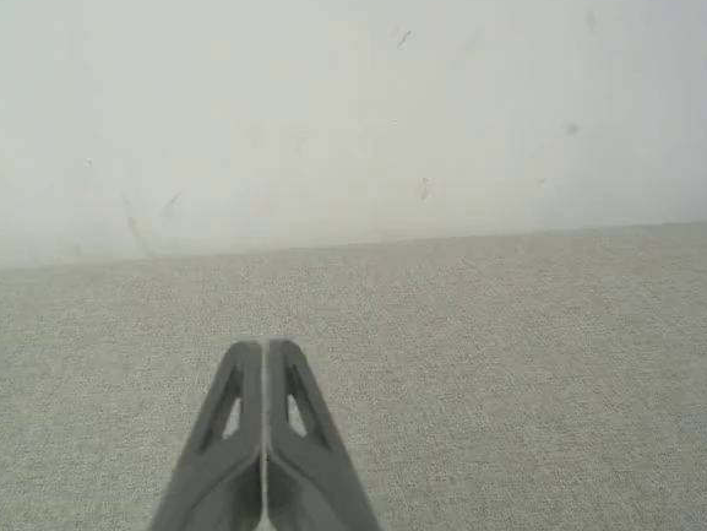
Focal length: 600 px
Input: Which is farther away in this picture, pixel <525, 188> or pixel <68, 3>?
Output: pixel <525, 188>
Input: Along the viewing direction, how far away is pixel <21, 117>? Write numbers in words.
Output: forty-eight centimetres
Input: Checking: how far is pixel <414, 189> from pixel <525, 188>? Write numbers in words.
Output: ten centimetres
